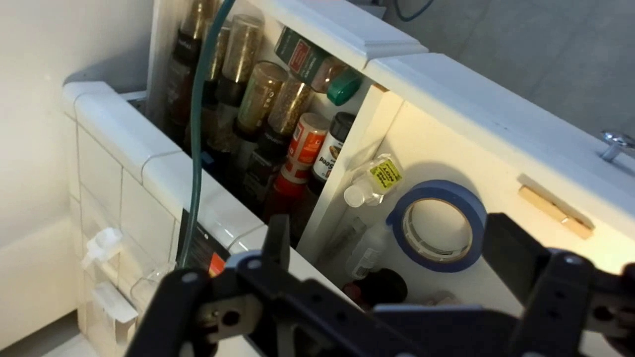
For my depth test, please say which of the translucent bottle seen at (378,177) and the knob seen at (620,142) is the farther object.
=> The translucent bottle.
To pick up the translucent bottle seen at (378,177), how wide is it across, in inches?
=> 2 in.
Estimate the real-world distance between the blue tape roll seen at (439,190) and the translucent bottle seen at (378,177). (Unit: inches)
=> 3 in.
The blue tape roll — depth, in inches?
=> 16 in.
